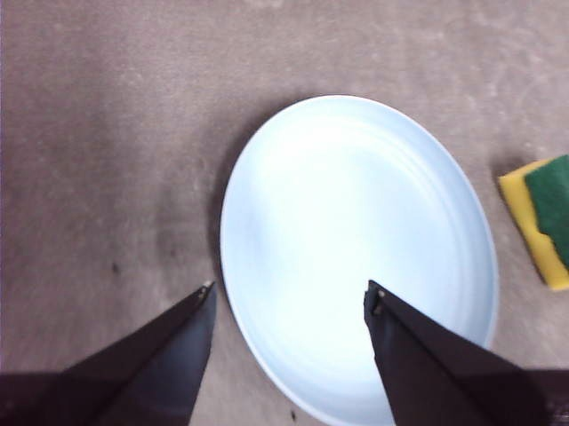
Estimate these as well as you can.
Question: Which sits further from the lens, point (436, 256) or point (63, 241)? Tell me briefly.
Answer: When point (63, 241) and point (436, 256) are compared by camera distance, the farther is point (436, 256).

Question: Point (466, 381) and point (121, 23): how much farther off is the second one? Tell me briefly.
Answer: How much farther point (121, 23) is than point (466, 381) from the camera: 17.8 centimeters.

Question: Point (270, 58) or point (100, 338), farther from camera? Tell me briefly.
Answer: Of point (270, 58) and point (100, 338), the camera is farther from point (270, 58).

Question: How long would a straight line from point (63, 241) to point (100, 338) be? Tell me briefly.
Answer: Taking depth into account, point (63, 241) and point (100, 338) are 5.2 centimeters apart.

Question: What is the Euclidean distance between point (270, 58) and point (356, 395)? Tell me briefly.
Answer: The distance from point (270, 58) to point (356, 395) is 23.5 centimeters.

